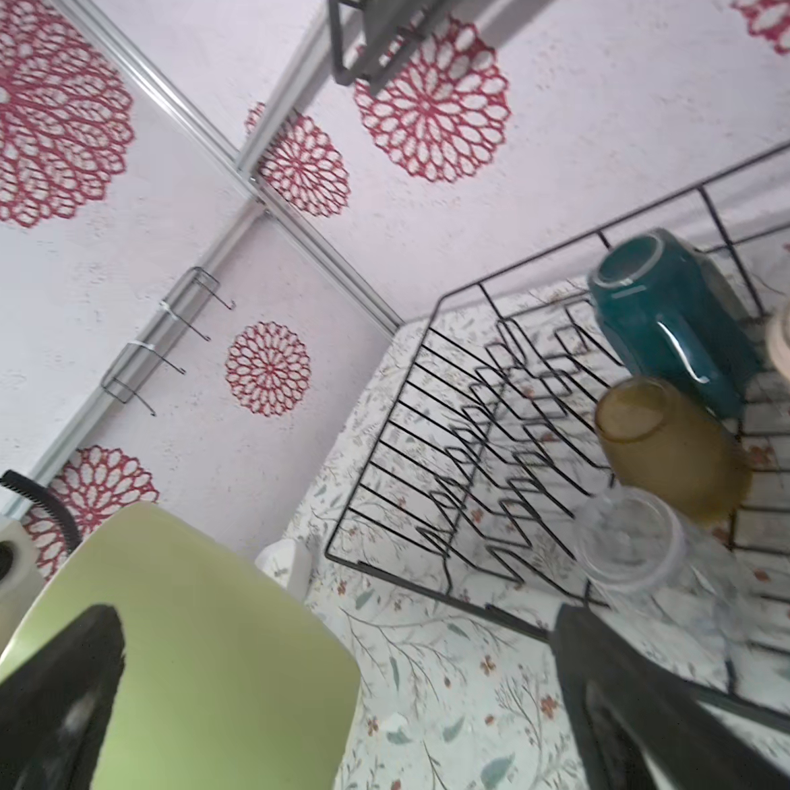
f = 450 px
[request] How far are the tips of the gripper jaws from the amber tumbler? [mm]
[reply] 267 mm
